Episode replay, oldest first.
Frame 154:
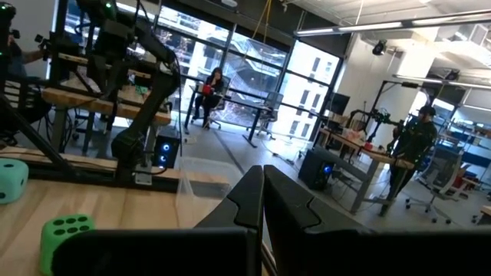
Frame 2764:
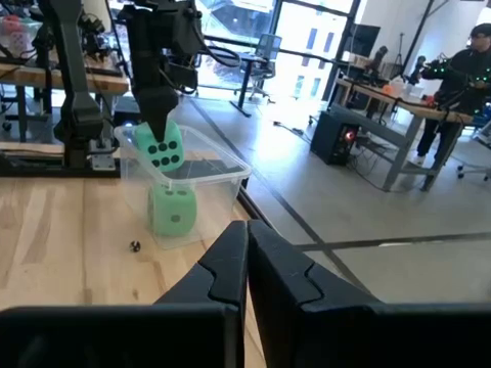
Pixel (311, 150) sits 387 cm from the camera.
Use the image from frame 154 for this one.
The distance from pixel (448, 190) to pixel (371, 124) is 192 cm.
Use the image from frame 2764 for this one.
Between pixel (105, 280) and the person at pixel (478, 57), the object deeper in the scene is the person at pixel (478, 57).
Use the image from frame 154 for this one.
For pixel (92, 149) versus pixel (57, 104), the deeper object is pixel (92, 149).
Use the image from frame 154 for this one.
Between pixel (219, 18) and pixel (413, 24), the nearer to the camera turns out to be pixel (413, 24).
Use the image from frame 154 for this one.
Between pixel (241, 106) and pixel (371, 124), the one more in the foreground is pixel (371, 124).
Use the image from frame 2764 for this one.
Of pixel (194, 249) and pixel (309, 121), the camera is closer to pixel (194, 249).
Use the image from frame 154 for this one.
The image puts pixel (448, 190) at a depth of 425 cm.
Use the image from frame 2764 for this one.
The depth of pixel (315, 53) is 528 cm.
